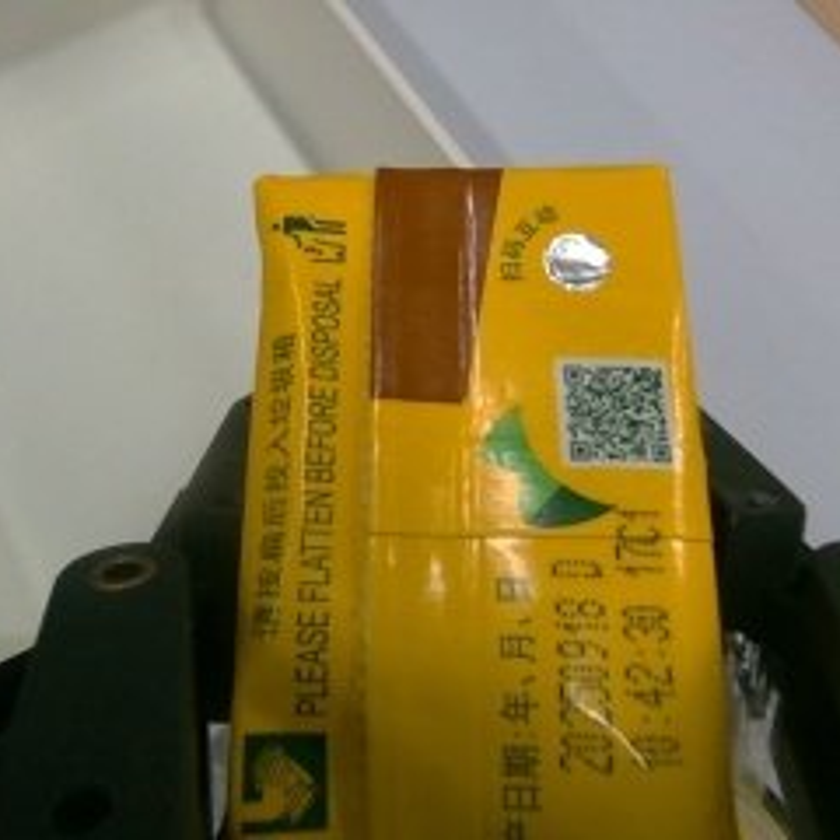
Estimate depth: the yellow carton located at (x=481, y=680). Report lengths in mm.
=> About 69 millimeters
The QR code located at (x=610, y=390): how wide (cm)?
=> About 1 centimeter
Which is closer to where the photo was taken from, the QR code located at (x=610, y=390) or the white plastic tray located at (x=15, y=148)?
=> The QR code
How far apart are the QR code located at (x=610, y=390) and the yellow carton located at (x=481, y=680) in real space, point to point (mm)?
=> About 31 millimeters
